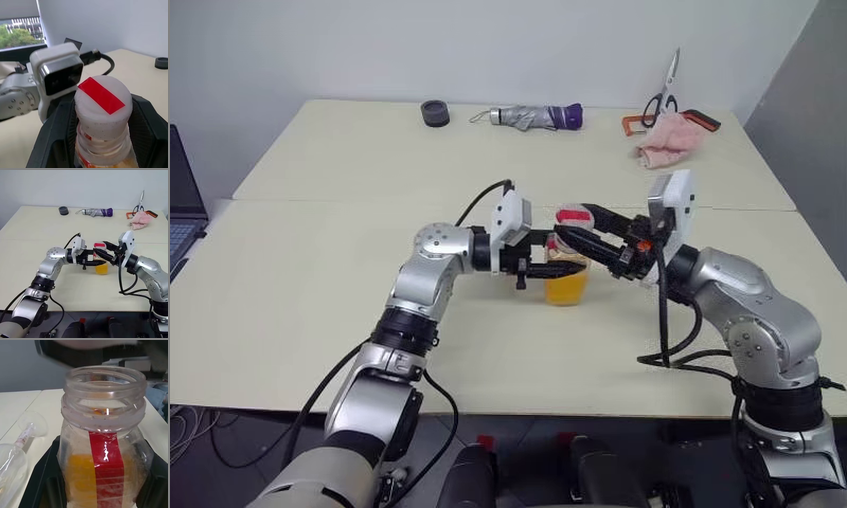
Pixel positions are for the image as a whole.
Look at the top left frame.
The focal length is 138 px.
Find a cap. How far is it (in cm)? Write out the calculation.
Pixel: (103, 101)
Edge pixels: (101, 75), (106, 139)
Span in the image = √((106 − 101)² + (139 − 75)²) = 64 px
Physical span ≈ 3.9 cm
Depth = focal length × physical span ÷ span in the image = 138 × 3.9 ÷ 64 = 8.4 cm
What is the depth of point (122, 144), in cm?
9.1
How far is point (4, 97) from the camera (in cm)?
19.4
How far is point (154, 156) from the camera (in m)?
0.06
